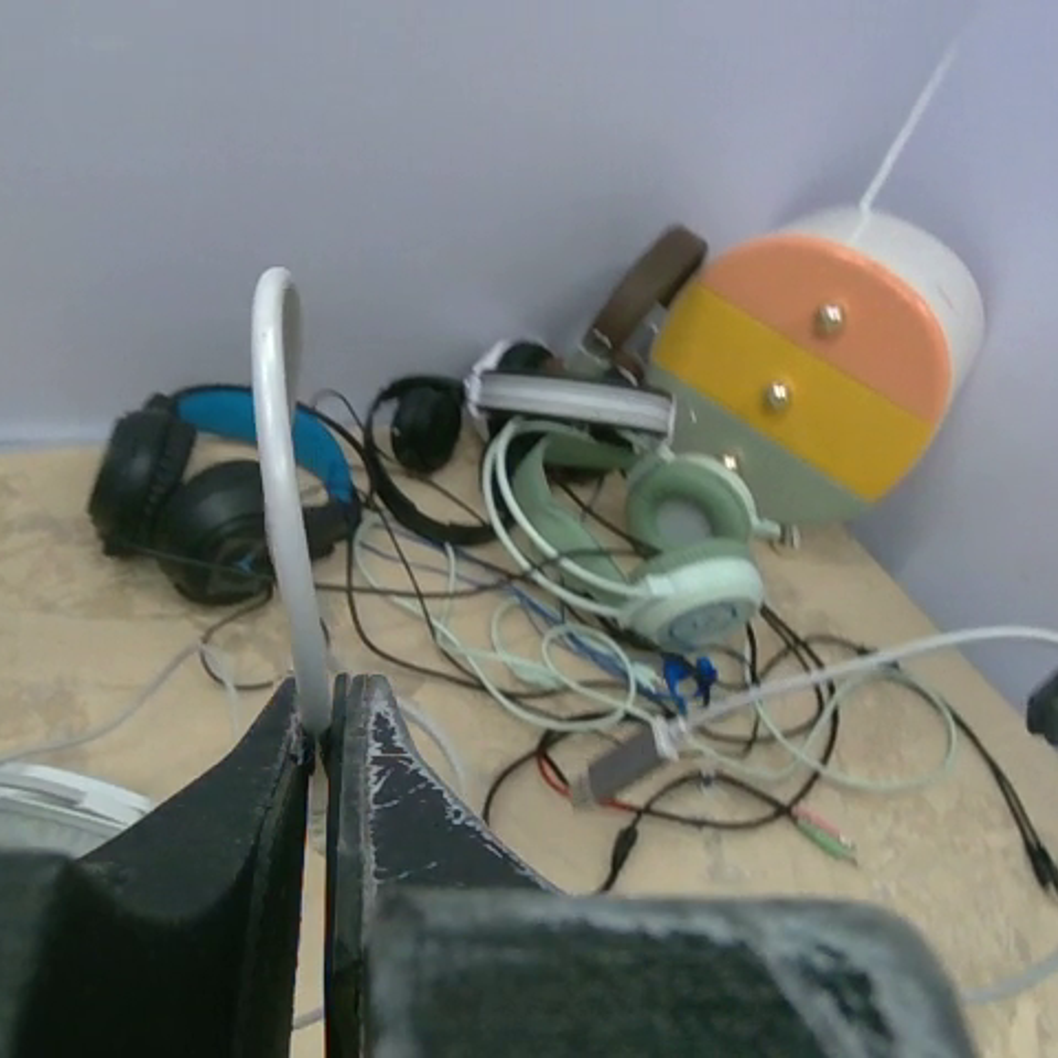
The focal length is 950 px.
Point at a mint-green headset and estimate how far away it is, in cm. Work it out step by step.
Position in the image: (686, 600)
Edges: (485, 509), (756, 568)
Span in the image = sqrt((756 - 485)^2 + (568 - 509)^2) = 277 px
Actual span ≈ 20.6 cm
Distance = focal length * actual span / span in the image = 950 * 20.6 / 277 = 70.6 cm
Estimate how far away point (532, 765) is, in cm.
62.5
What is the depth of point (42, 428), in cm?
74.4
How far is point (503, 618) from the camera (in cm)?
71.2
